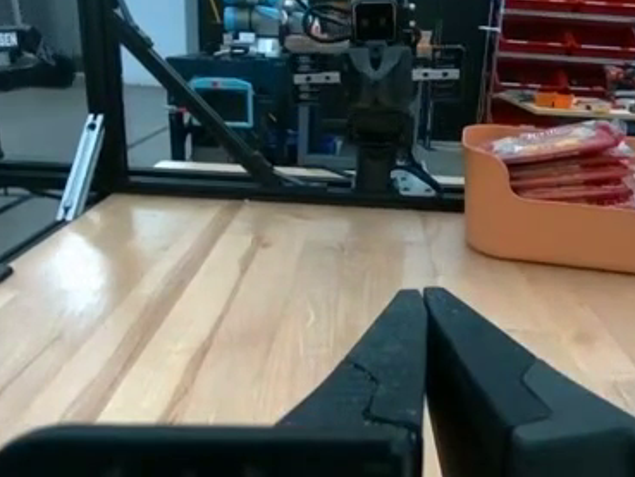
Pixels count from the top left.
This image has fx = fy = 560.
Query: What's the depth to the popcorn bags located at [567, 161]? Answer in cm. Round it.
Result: 56 centimetres.
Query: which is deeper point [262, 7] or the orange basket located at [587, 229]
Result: Point [262, 7].
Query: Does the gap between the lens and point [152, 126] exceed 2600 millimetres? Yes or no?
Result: Yes.
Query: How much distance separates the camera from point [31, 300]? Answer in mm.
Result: 490 millimetres.
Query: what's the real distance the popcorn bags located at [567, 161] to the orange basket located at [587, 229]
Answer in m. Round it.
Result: 0.08 metres.
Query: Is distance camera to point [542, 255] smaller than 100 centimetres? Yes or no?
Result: Yes.
